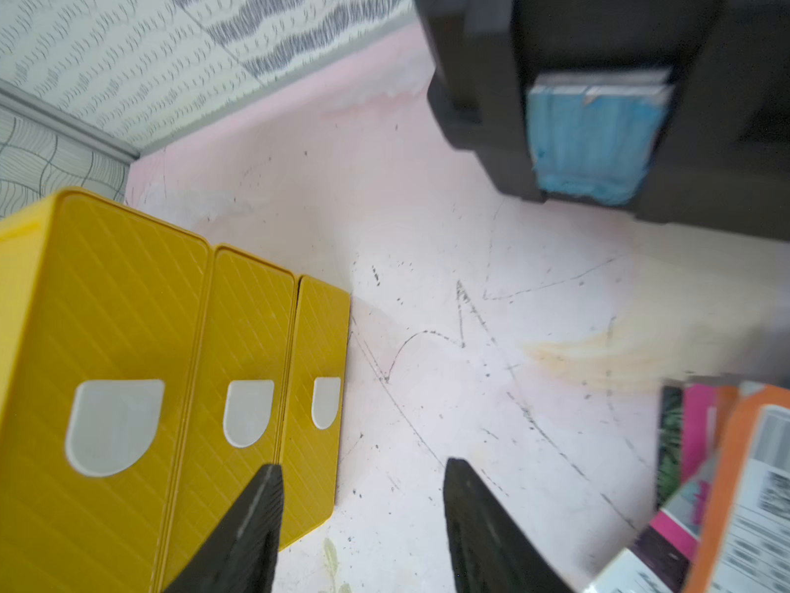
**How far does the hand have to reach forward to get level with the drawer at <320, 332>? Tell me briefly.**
About 17.1 centimeters, forward only.

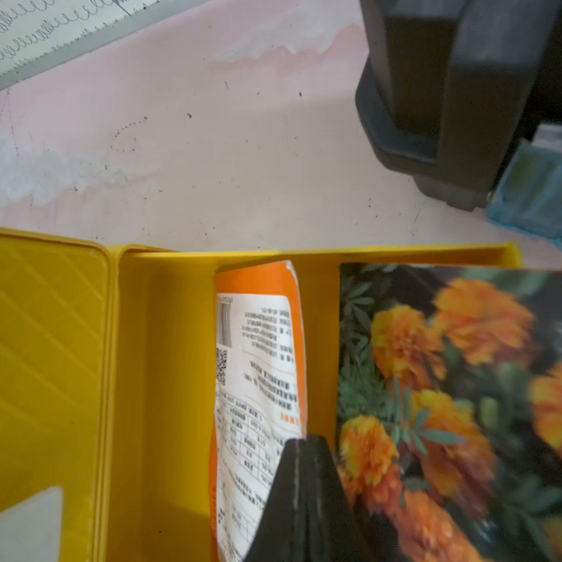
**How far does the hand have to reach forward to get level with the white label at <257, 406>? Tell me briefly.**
About 2.1 centimeters, forward only.

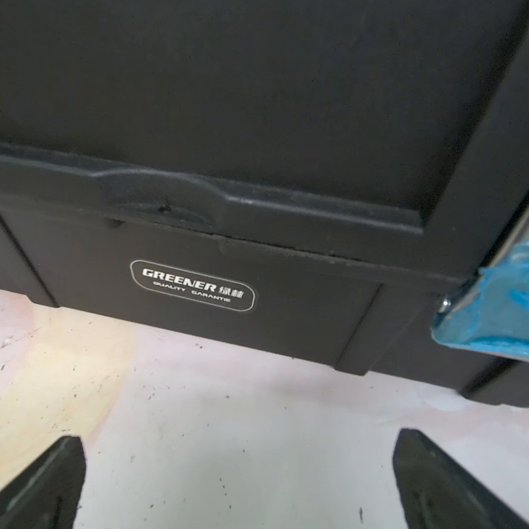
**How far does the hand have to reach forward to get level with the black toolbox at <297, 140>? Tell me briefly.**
About 3.9 centimeters, forward only.

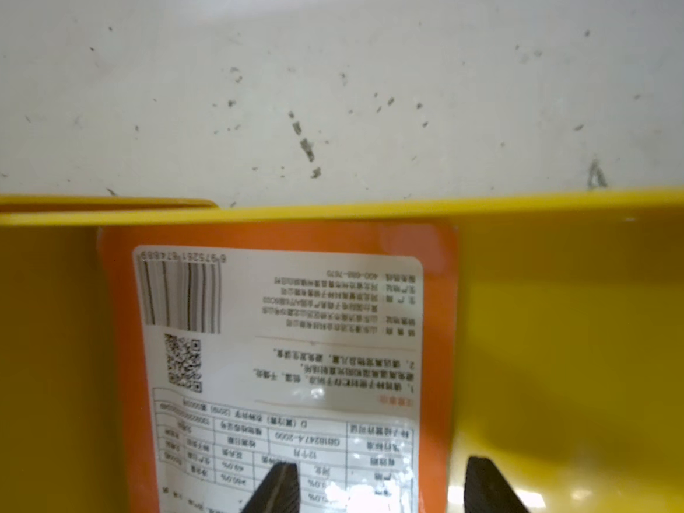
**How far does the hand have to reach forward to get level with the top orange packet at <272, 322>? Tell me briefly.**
About 3.2 centimeters, forward only.

